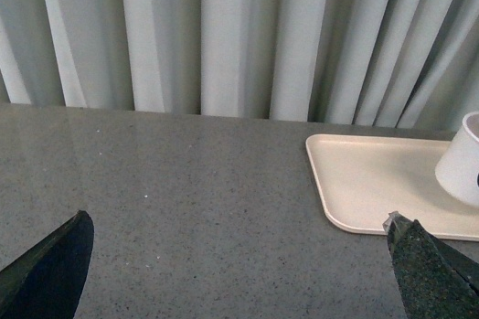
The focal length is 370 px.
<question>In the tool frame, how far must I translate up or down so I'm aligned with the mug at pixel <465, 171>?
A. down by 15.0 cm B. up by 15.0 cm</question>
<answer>A.</answer>
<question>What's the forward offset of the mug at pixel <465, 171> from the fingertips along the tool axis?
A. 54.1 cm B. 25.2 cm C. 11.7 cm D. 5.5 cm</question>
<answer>B.</answer>
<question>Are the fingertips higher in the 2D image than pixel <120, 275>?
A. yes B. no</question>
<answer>A.</answer>
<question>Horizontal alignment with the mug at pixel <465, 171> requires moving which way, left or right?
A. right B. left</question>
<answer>A.</answer>
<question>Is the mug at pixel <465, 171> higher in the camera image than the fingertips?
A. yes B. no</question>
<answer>A.</answer>
